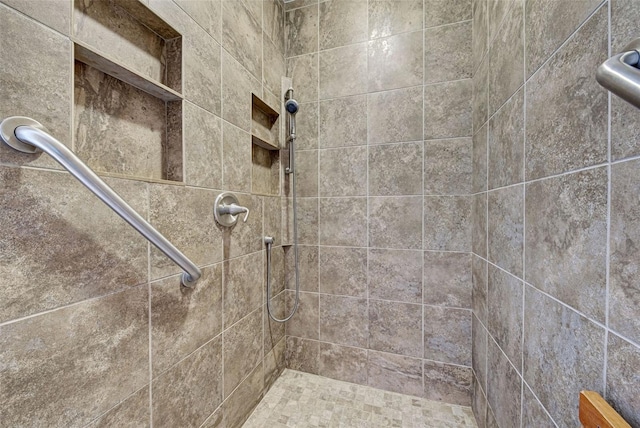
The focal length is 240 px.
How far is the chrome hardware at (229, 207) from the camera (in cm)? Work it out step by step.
Endpoints: (213, 209), (249, 209)
Real size ~ 14.7 cm
Apparent size = 249 - 213 = 36 px
Distance from the camera = focal length * real size / apparent size = 240 * 14.7 / 36 = 98.0 cm
